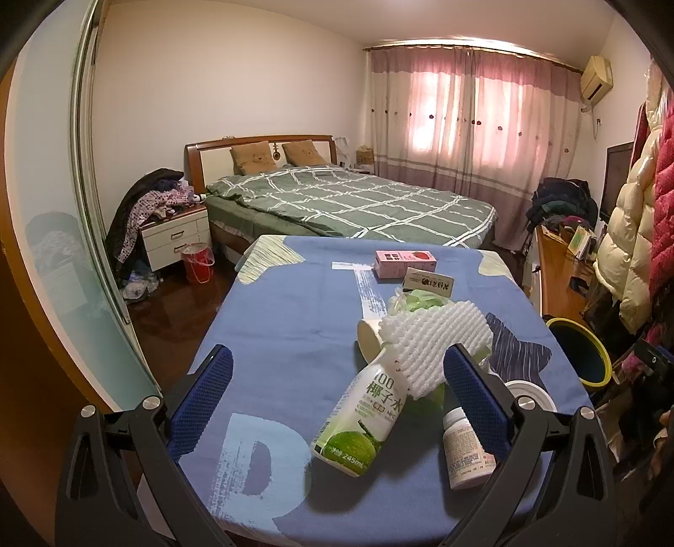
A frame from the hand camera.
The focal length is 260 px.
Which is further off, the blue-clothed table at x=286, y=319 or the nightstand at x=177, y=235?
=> nightstand
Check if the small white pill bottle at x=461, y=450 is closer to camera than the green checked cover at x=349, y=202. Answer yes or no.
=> yes
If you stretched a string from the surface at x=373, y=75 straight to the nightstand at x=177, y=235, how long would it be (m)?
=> 3.46
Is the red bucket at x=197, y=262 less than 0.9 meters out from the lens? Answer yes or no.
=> no
